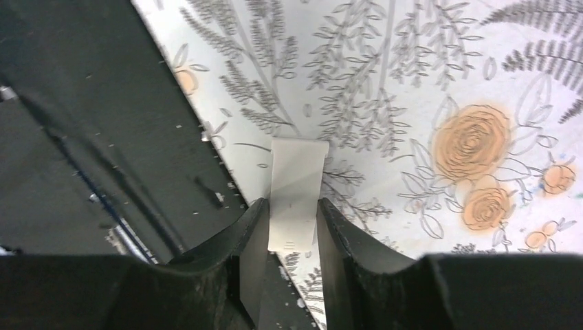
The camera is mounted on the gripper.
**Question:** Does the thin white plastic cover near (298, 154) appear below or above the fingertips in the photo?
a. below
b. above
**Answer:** b.

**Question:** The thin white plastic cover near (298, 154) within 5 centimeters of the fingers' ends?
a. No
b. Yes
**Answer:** b.

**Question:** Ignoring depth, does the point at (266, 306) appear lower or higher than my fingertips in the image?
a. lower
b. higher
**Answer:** a.

